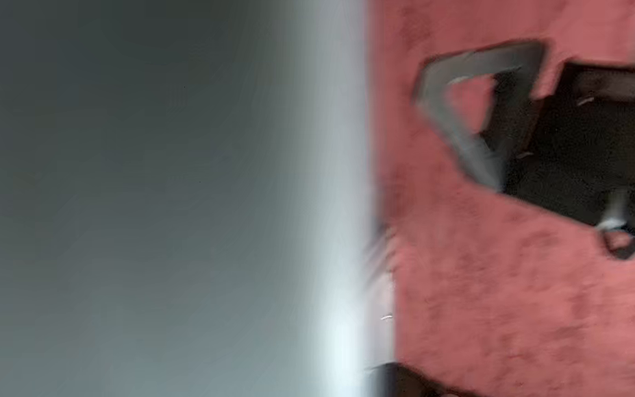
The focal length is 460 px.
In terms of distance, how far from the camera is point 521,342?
2.217 ft

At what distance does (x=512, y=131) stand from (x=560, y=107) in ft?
0.09

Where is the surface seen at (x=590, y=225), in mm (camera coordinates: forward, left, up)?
(192, -114, -11)

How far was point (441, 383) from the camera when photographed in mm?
769

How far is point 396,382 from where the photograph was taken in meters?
0.43

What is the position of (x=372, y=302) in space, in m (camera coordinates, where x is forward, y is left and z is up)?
(0.672, -0.082, -0.146)

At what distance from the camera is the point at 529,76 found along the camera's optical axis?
0.697 ft

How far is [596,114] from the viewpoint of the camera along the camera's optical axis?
207mm

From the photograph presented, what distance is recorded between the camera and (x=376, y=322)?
689mm

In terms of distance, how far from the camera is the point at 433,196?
66.3cm

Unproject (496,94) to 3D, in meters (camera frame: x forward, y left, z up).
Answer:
(0.216, -0.081, 0.043)

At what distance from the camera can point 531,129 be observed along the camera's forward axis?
0.23 m

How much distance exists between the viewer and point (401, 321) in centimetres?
76.3
